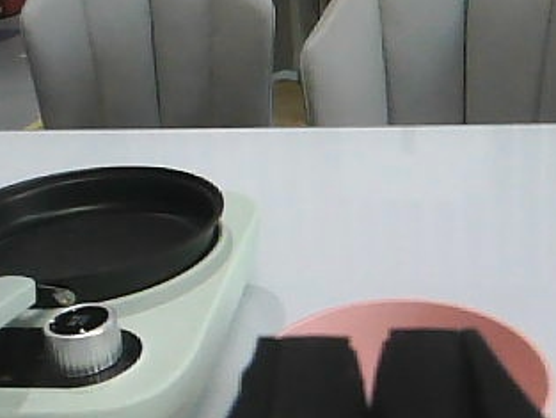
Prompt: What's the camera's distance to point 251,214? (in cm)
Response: 56.3cm, roughly.

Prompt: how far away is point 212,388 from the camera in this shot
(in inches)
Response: I'd say 19.1in.

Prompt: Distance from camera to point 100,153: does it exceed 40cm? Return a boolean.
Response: true

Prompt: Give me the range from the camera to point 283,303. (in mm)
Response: I'd say 568mm.

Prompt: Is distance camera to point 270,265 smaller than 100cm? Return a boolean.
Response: true

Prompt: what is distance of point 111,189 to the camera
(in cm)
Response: I'd estimate 59.4cm.

